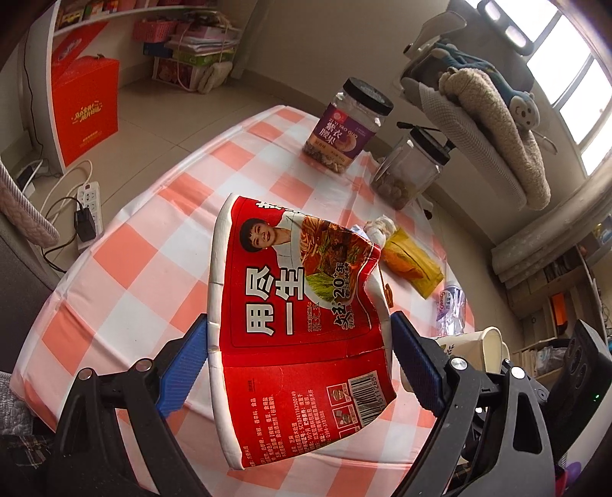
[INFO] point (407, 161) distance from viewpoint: 14.9 inches.
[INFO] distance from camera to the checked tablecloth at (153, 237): 8.8 inches.
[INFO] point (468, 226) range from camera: 50.8 inches.
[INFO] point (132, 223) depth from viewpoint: 8.5 inches.
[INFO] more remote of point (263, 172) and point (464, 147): Point (464, 147).
